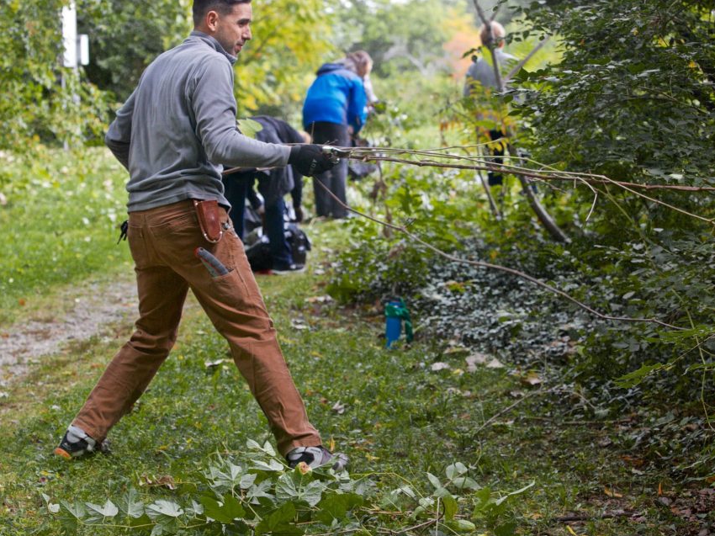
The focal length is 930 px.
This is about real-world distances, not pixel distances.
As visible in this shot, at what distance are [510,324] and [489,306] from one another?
604mm

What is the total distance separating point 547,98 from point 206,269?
1707mm

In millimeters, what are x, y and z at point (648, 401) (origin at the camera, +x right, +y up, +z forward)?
(1523, -701, 4886)

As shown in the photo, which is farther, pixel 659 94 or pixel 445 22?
pixel 445 22

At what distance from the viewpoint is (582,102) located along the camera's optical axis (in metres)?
4.08

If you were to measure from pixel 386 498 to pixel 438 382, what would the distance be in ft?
7.00

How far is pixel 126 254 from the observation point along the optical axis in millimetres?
10451

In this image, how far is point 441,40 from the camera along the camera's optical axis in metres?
38.1

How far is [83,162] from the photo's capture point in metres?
13.4

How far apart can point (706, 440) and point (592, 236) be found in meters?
2.90

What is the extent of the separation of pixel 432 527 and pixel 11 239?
8.46m

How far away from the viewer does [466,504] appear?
3.98 m

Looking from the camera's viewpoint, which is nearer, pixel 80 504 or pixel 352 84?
pixel 80 504

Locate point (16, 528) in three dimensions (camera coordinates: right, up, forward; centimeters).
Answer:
(-136, -104, 367)

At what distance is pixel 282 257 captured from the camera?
9519 millimetres

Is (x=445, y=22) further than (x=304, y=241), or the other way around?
(x=445, y=22)

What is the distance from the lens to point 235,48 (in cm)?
443

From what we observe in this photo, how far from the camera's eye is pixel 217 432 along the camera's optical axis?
4.85 m

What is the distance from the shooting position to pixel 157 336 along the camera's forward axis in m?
4.58

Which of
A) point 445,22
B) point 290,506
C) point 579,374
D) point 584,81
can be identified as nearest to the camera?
point 290,506

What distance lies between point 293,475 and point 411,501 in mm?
634

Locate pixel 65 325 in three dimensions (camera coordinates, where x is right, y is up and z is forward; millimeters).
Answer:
(-2465, -482, 7766)

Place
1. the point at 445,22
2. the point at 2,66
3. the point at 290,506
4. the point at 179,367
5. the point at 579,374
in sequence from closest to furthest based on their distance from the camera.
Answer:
the point at 290,506 < the point at 579,374 < the point at 179,367 < the point at 2,66 < the point at 445,22
